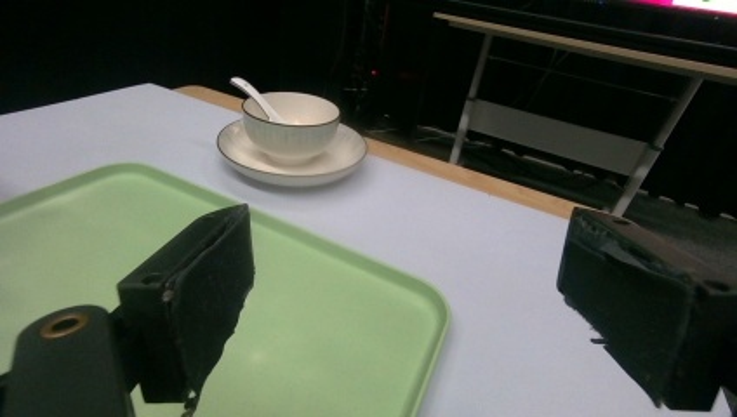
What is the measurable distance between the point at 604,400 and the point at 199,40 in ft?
5.62

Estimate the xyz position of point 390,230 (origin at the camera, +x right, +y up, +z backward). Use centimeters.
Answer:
(2.3, -2.3, -39.0)

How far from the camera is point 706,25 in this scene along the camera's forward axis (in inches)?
61.73

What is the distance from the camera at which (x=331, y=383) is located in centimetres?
23.9

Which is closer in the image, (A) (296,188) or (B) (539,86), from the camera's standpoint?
(A) (296,188)

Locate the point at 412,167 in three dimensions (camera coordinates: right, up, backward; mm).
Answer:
(67, 60, -563)

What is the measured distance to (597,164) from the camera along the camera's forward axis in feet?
5.38

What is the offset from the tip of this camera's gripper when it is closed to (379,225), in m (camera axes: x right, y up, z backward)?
(0.004, -0.011, -0.283)

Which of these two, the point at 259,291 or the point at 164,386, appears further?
the point at 259,291

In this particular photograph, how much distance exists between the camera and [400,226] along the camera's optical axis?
39.7 cm

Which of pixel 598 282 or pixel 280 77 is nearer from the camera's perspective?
pixel 598 282

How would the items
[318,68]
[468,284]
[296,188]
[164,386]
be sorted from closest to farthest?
[164,386]
[468,284]
[296,188]
[318,68]

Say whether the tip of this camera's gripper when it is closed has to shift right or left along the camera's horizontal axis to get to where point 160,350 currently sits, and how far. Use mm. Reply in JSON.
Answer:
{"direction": "left", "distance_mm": 45}

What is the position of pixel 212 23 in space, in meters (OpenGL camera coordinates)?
(-0.650, 0.775, -1.576)

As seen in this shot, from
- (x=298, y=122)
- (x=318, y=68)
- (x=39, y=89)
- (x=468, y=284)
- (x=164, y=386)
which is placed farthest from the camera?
(x=318, y=68)

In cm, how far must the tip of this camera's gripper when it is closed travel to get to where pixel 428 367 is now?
16.8

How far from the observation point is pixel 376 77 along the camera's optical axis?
7.187 ft

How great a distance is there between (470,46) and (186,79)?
4.530 ft

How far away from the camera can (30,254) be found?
0.961ft

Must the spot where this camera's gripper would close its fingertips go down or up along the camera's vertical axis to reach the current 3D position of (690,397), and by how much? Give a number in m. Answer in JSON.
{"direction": "down", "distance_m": 0.023}

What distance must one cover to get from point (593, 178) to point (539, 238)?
1.93 m

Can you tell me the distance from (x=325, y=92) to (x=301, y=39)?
0.31 meters

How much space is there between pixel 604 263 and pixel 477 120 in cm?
182.2

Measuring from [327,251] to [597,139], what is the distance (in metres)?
1.64

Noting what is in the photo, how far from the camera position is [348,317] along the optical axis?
285mm

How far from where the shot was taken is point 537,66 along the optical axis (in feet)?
5.78

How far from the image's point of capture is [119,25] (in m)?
1.17
